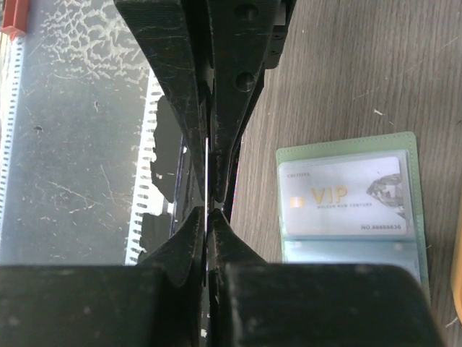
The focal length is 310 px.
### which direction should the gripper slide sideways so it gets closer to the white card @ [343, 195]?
Right

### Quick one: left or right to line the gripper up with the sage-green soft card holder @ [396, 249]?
Right

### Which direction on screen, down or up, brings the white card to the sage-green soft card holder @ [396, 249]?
Down

